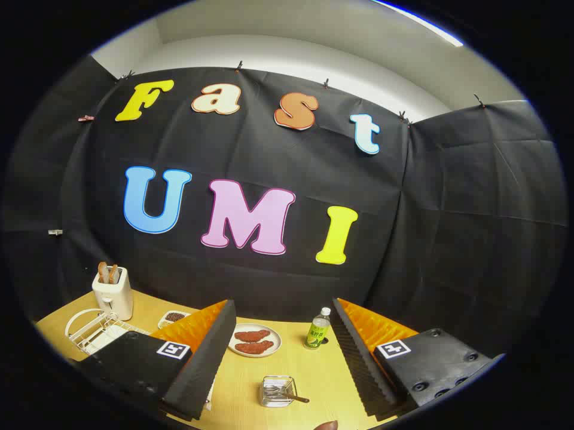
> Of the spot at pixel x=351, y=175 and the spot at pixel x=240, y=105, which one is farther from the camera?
spot at pixel x=351, y=175
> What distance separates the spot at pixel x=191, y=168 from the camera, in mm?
686
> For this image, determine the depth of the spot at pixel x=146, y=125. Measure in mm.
616
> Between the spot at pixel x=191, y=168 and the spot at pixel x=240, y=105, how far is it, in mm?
380
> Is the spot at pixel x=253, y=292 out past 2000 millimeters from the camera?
Nope.
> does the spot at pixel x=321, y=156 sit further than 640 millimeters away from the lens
Yep.
